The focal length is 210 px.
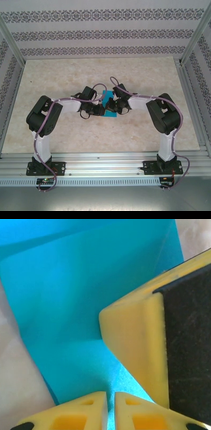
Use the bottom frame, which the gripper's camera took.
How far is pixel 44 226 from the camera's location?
0.245 ft

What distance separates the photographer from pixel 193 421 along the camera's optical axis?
0.065 metres

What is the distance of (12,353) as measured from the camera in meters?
0.072

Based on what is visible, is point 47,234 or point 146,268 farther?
point 146,268

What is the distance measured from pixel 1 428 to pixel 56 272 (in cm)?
5.8

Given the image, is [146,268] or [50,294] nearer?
[50,294]

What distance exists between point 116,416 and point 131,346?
0.024 metres

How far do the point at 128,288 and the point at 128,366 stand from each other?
0.135 feet

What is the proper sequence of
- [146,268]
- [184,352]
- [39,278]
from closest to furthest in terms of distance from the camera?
[184,352], [39,278], [146,268]

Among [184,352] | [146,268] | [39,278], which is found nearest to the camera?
[184,352]

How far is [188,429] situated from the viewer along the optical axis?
0.197 ft

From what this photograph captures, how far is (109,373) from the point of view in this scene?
0.095 metres

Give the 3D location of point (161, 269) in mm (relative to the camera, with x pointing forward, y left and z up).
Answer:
(110, -29, 29)

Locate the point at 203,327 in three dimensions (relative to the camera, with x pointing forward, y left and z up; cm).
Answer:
(4.6, -2.2, -0.1)

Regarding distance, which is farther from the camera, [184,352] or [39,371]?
[39,371]

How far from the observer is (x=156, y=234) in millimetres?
106

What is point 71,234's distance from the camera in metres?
0.081

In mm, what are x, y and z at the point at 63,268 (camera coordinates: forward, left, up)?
(80, 16, 21)

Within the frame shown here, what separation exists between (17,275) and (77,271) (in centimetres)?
2.3

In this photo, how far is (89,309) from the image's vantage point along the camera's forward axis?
87mm

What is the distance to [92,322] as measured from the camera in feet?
0.290

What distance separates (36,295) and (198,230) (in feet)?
0.351
